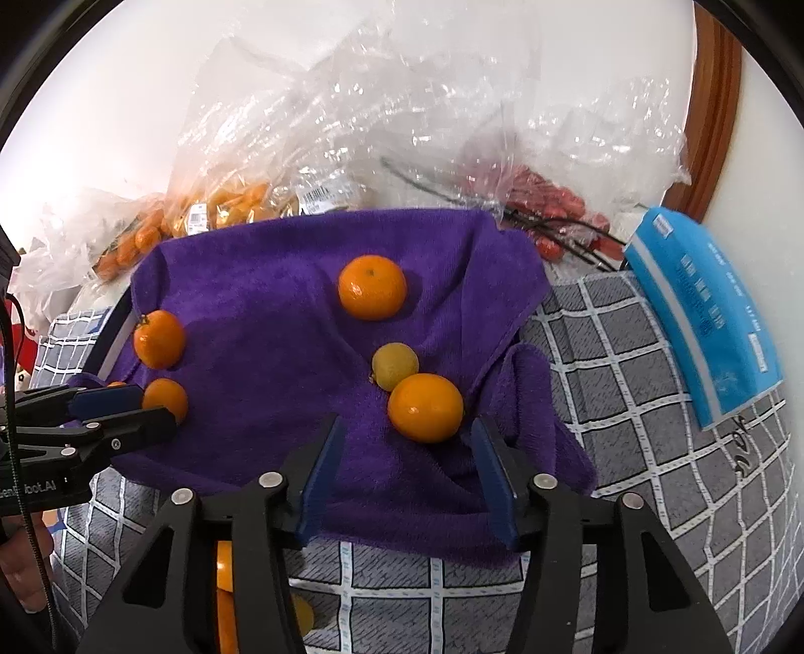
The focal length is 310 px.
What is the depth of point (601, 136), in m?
0.215
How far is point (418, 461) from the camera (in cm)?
13.7
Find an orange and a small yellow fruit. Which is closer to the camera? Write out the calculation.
Orange: at (425, 408), depth ≈ 13.1 cm
Small yellow fruit: at (396, 374), depth ≈ 15.3 cm
Compare the depths: 13.1 < 15.3
Closer to the camera: orange
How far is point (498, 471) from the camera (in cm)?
8.0
